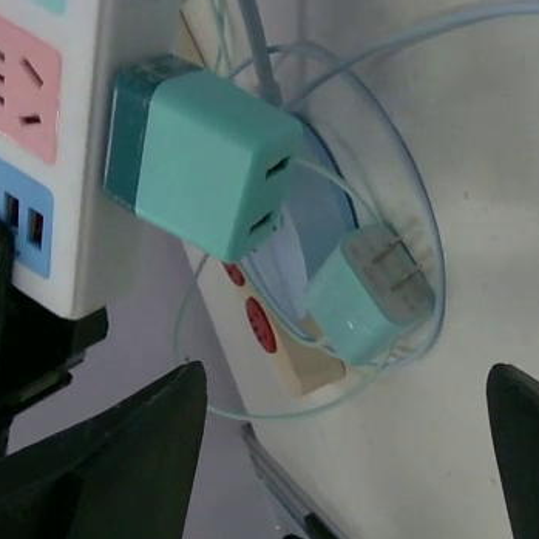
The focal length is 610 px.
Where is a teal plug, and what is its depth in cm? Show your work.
Position in the image: (201, 156)
Endpoints: (113, 111), (282, 201)
Size in pixels = √((282 - 113)² + (201 - 111)²) = 191 px
Actual size ≈ 4.8 cm
Depth = focal length × actual size / size in pixels = 610 × 4.8 / 191 = 15.3 cm
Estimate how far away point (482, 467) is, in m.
0.254
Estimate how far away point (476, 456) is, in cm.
25.6
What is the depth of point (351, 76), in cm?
22.5
